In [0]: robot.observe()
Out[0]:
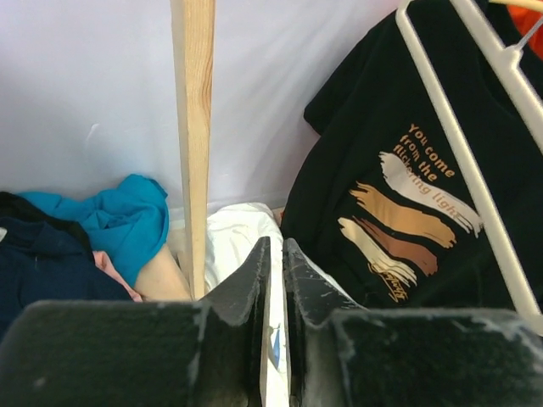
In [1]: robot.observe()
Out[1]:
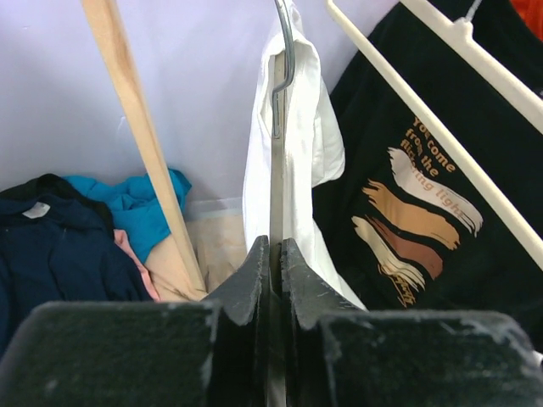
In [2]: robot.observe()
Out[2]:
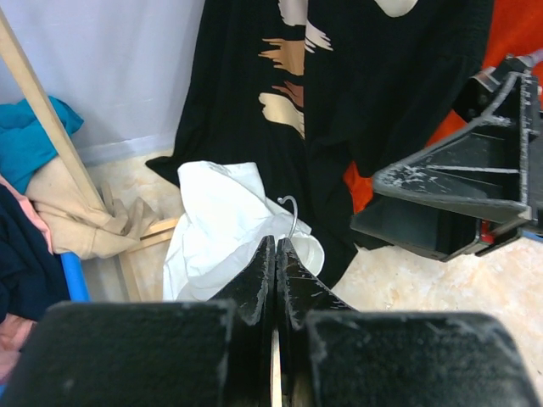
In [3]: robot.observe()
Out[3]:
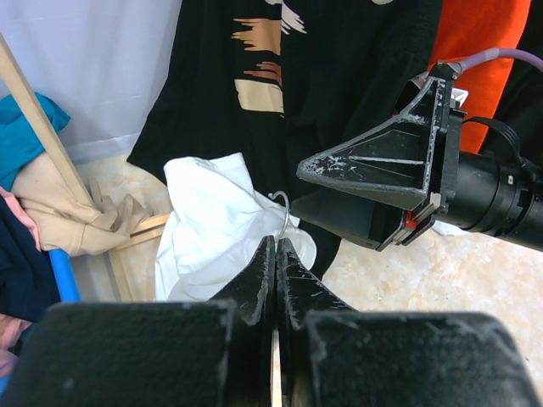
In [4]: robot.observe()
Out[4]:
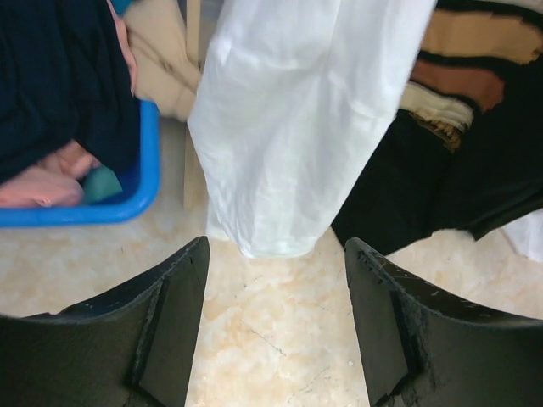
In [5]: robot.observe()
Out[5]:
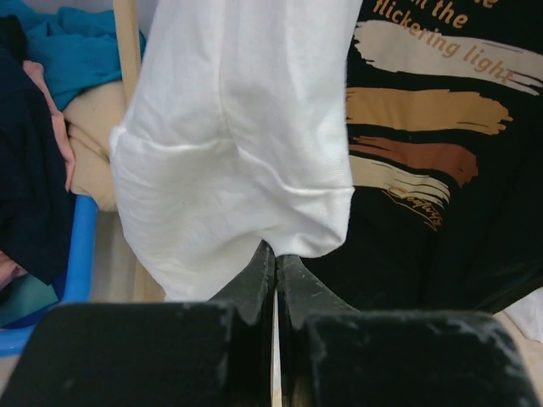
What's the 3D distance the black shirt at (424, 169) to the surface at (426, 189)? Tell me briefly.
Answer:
Looks like 2.8 centimeters.
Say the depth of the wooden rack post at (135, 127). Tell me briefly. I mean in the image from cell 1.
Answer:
Approximately 21.7 centimeters.
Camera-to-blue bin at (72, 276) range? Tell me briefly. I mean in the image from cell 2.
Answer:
37.3 centimeters or so.
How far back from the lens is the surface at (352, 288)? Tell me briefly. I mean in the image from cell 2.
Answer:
It's roughly 54.6 centimeters from the lens.
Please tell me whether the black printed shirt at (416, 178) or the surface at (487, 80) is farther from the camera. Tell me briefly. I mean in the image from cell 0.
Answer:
The black printed shirt at (416, 178), by depth.
